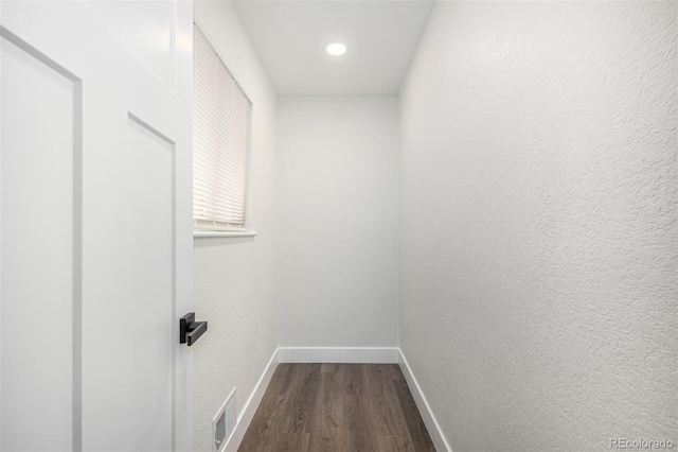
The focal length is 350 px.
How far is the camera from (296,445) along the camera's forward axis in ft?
6.35

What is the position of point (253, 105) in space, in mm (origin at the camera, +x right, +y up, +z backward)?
(-579, 816, -2400)

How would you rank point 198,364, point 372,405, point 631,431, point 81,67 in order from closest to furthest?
1. point 81,67
2. point 631,431
3. point 198,364
4. point 372,405

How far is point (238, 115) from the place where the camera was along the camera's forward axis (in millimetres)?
2094

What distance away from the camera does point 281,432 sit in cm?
206

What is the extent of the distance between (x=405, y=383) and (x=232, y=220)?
71.4 inches

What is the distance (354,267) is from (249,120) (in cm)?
156

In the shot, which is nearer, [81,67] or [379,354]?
[81,67]

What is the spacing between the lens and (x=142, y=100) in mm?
694

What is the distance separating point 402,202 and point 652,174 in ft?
7.85

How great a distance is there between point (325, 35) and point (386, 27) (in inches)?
15.0

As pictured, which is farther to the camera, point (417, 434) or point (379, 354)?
point (379, 354)

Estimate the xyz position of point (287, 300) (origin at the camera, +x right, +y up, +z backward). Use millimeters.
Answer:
(-464, -674, -3191)

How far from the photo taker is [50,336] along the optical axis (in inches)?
18.9

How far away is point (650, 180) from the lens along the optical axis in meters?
0.60

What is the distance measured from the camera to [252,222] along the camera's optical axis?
7.73 ft

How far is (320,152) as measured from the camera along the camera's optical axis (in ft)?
10.5

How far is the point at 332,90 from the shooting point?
3.08 m

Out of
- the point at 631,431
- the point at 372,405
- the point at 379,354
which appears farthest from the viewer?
the point at 379,354

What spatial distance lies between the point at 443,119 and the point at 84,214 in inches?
64.8

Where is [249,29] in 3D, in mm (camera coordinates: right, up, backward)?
(-545, 1197, -2154)

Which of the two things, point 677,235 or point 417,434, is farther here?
point 417,434

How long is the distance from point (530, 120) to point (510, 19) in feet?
1.17
